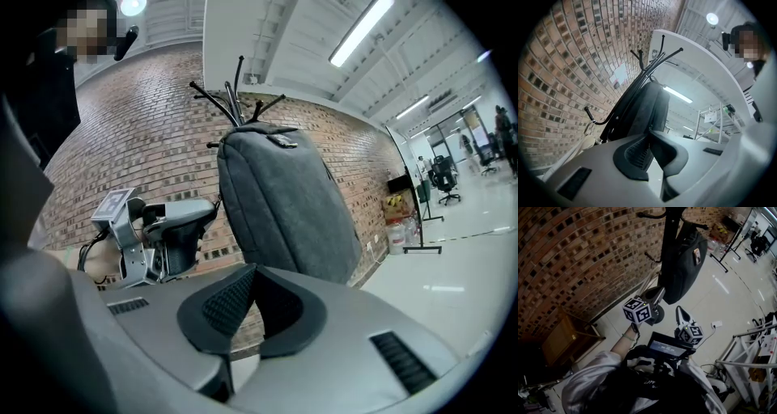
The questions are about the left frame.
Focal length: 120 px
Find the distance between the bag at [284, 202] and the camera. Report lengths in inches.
6.7 inches, roughly.

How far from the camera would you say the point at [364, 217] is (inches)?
It's roughly 49.5 inches from the lens.

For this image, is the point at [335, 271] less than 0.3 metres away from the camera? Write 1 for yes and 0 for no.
1

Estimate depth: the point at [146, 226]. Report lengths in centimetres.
Close to 12.5 centimetres.

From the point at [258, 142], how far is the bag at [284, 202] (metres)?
~0.124 metres

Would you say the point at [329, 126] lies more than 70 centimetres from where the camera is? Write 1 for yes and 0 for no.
1

